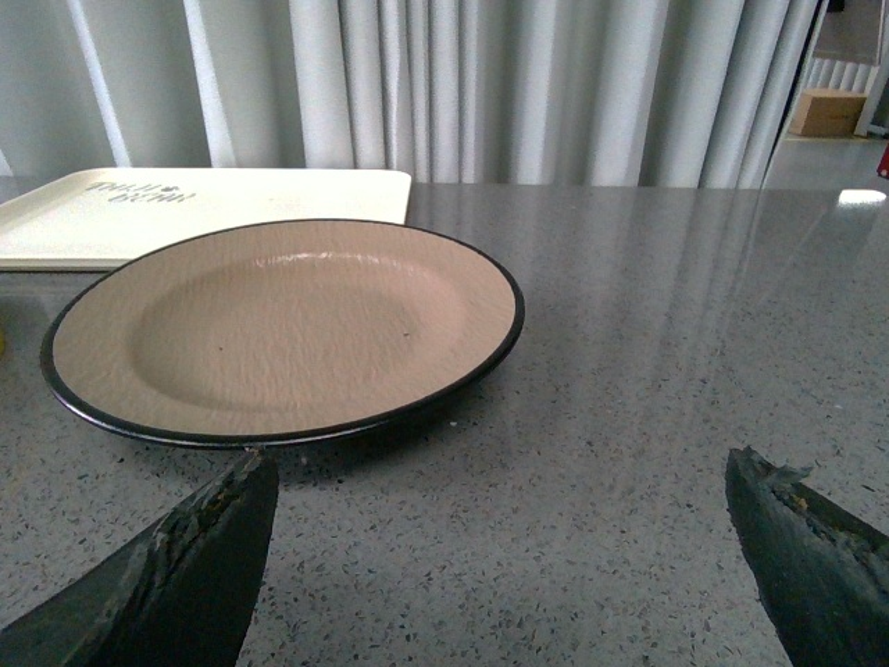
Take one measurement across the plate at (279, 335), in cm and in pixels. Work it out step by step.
True size ≈ 21.2 cm
Edge pixels: (41, 355), (524, 311)
Size in pixels = √((524 − 41)² + (355 − 311)²) = 485 px
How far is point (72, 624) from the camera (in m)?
0.06
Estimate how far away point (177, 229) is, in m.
0.51
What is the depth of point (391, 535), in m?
0.21
